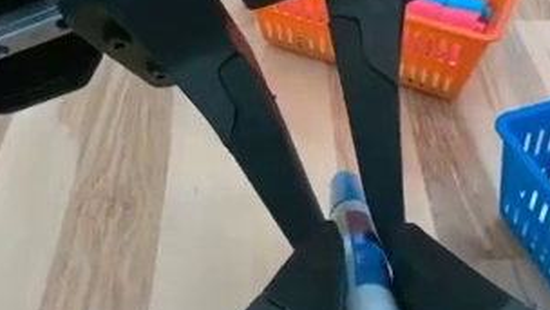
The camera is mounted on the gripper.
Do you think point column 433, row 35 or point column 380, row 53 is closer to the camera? Point column 380, row 53.
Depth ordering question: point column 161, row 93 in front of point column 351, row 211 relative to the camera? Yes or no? No.
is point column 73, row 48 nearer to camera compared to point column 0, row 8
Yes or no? No.
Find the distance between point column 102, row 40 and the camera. 0.131 m.
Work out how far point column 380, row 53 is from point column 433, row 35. 0.197 m.
